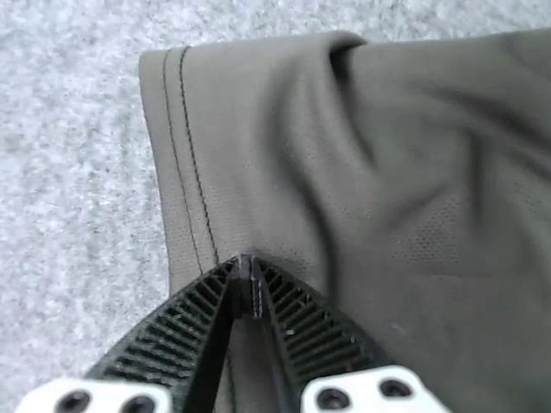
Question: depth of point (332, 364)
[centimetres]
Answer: 8.5 cm.

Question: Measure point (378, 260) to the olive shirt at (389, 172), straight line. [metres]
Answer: 0.031 m.

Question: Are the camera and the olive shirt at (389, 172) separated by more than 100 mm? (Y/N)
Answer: Y.

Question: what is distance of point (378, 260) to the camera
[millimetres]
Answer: 138 mm.

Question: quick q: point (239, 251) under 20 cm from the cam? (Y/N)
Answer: Y.

